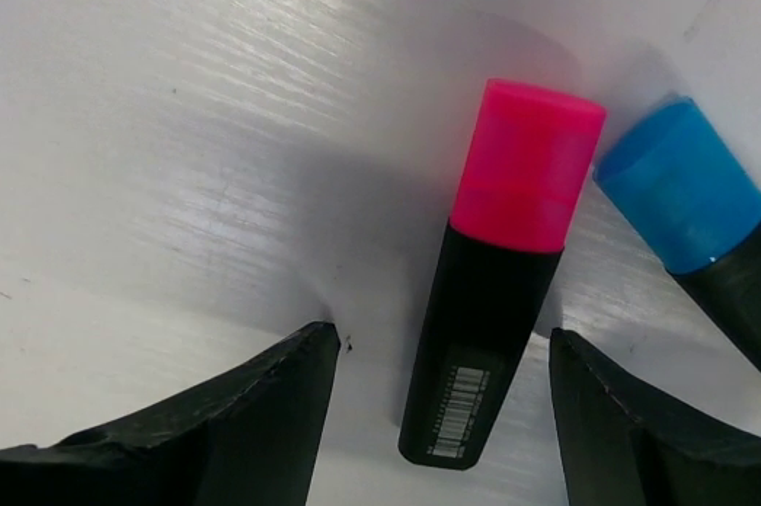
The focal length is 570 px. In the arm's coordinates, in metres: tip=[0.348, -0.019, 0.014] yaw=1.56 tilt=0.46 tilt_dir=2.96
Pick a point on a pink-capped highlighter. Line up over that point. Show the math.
Pink-capped highlighter: at (483, 311)
Going straight down, the gripper lands at: (438, 337)
Gap right in the image: about 0.010 m
Gap up in the image: about 0.014 m
Image right, in the arm's axes = (cos(yaw), sin(yaw)) = (cos(1.56), sin(1.56)) = (0.011, 1.000)
Image up, in the arm's axes = (-sin(yaw), cos(yaw)) = (-1.000, 0.011)
Move = gap right * image right + gap up * image up = 0.010 * (0.011, 1.000) + 0.014 * (-1.000, 0.011) = (-0.014, 0.010) m
Target = tip + move = (0.348, -0.019) + (-0.014, 0.010) = (0.334, -0.009) m
Length of the move = sqrt((-0.014)^2 + 0.010^2) = 0.017 m
Lined up before moving (within 0.02 m)? 0.017 < 0.02, so yes
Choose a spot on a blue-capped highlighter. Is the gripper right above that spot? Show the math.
Blue-capped highlighter: at (751, 278)
Going straight down, the gripper lands at: (438, 337)
Gap right in the image: about 0.073 m
Gap up in the image: about 0.022 m
Image right, in the arm's axes = (cos(yaw), sin(yaw)) = (cos(1.56), sin(1.56)) = (0.011, 1.000)
Image up, in the arm's axes = (-sin(yaw), cos(yaw)) = (-1.000, 0.011)
Move = gap right * image right + gap up * image up = 0.073 * (0.011, 1.000) + 0.022 * (-1.000, 0.011) = (-0.021, 0.073) m
Target = tip + move = (0.348, -0.019) + (-0.021, 0.073) = (0.327, 0.054) m
Length of the move = sqrt((-0.021)^2 + 0.073^2) = 0.076 m
Lined up (within 0.02 m)? 0.076 >= 0.02, so no
